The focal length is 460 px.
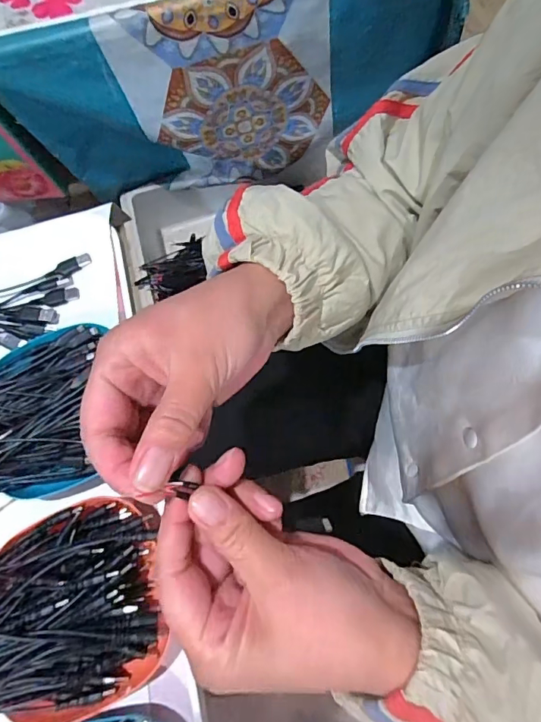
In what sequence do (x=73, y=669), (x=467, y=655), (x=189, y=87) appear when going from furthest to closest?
1. (x=189, y=87)
2. (x=73, y=669)
3. (x=467, y=655)

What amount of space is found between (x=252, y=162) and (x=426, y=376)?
680mm

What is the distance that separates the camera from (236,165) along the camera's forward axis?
884mm

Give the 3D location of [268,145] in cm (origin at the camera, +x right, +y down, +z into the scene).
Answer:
(-0.4, -40.5, 82.0)

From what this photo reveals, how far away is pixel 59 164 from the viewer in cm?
79.4

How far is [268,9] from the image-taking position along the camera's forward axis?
58.7cm

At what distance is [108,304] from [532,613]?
1.395ft

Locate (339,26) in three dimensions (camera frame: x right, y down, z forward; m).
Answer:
(0.104, -0.509, 0.636)

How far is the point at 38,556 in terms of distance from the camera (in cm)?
38.9

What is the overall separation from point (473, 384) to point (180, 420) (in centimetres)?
17.3

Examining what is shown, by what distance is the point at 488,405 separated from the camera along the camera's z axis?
264mm

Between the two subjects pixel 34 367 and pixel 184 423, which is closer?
pixel 184 423

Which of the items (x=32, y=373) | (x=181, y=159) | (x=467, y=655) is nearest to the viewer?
(x=467, y=655)

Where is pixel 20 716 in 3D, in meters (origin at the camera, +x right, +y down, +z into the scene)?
(-0.172, 0.242, 0.370)

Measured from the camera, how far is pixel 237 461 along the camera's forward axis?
0.770 ft

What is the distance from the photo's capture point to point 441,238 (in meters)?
0.251

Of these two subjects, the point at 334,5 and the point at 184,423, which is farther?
the point at 334,5

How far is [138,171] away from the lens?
877mm

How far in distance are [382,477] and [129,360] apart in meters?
0.305

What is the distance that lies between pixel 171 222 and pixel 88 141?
308 mm

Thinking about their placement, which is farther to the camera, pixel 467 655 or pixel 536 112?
pixel 467 655

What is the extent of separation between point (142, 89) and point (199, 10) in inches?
5.58

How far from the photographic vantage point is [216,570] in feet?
0.771
